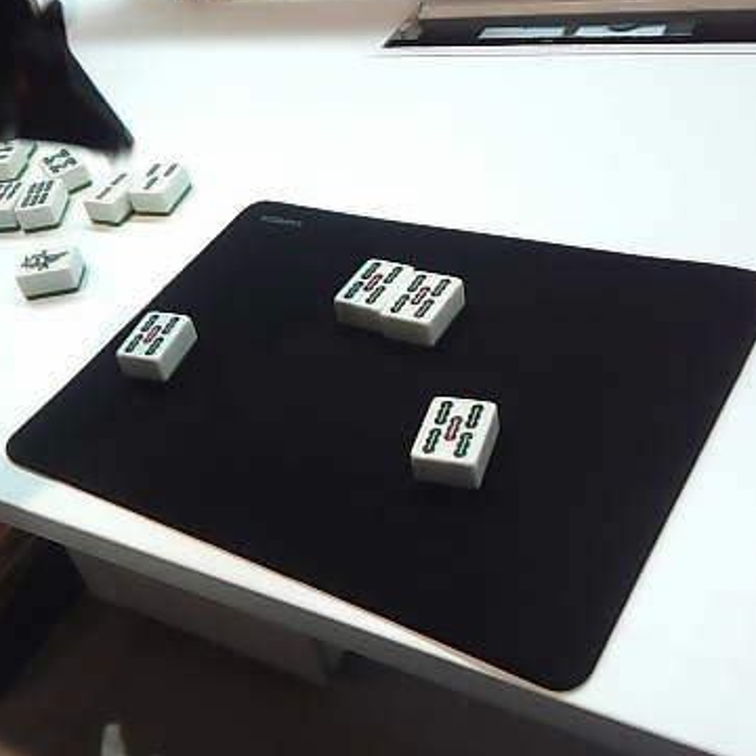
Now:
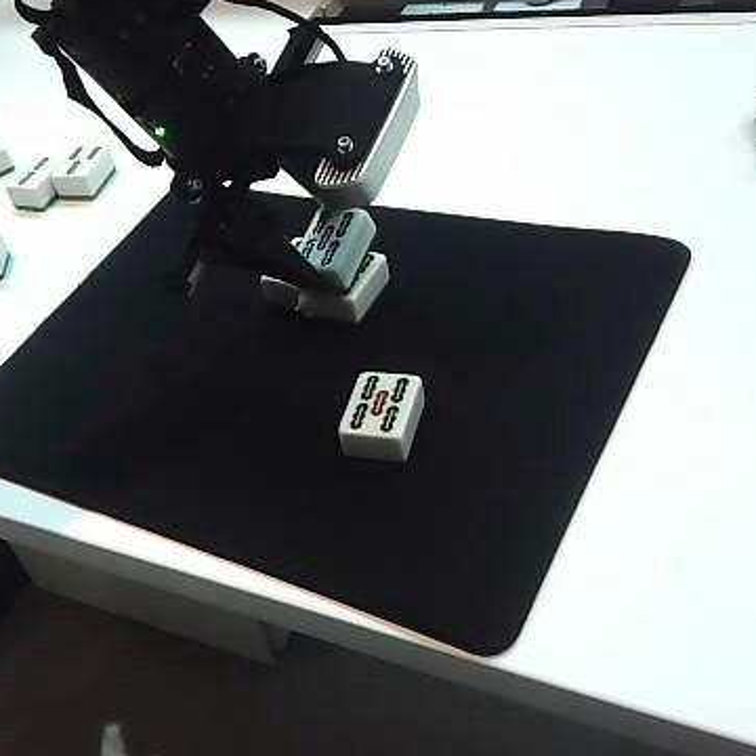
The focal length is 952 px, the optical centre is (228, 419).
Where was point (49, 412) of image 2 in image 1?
[120, 424]
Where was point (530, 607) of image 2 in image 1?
[605, 643]
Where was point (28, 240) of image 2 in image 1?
[104, 254]
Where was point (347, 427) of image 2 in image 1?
[419, 451]
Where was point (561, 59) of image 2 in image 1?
[646, 86]
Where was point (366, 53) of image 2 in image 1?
[442, 76]
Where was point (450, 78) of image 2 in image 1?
[531, 103]
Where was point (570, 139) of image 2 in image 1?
[654, 167]
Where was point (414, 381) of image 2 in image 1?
[489, 407]
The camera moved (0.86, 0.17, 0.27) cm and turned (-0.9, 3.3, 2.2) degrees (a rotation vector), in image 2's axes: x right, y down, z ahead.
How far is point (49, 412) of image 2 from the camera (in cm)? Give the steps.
Same point in image 1: (120, 424)
Lens distortion: small
Without the rotation = (120, 424) rotated by (0.9, -3.3, -2.2) degrees = (64, 414)
Disparity in x = 64 - 49 = 15 px
Pixels from centre = 64 - 228 = -164 px
Depth = (focal length * move right - pixels from centre * move ahead) / disparity = (952 * 0.86 - (-164) * 0.27) / 15 = (818.72 - (-44.28)) / 15 = 863 / 15 = 57.5 cm
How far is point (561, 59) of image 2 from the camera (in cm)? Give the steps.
Same point in image 1: (646, 86)
Lens distortion: small
Without the rotation = (646, 86) rotated by (0.9, -3.3, -2.2) degrees = (571, 62)
Disparity in x = 571 - 561 = 10 px
Pixels from centre = 571 - 228 = 343 px
Depth = (focal length * move right - pixels from centre * move ahead) / disparity = (952 * 0.86 - 343 * 0.27) / 10 = (818.72 - 92.61) / 10 = 726.11 / 10 = 72.6 cm
